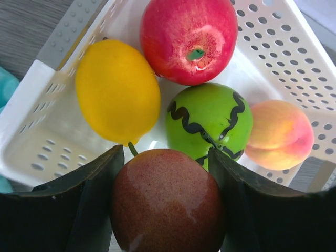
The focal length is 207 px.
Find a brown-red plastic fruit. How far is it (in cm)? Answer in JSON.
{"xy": [168, 201], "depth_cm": 8.9}
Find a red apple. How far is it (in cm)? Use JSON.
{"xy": [189, 36], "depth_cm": 14.2}
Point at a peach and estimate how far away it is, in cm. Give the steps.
Position in the image: (281, 134)
Edge pixels: (275, 170), (286, 102)
Size in the image = sqrt((286 - 275)^2 + (170 - 102)^2) = 69 px
True size ≈ 7.6 cm
Distance = focal length * true size / size in the image = 207 * 7.6 / 69 = 22.8 cm
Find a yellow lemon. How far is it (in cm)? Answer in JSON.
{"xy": [116, 89], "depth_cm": 14.2}
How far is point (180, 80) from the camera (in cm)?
16.6
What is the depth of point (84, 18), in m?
0.108
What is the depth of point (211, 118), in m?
0.158
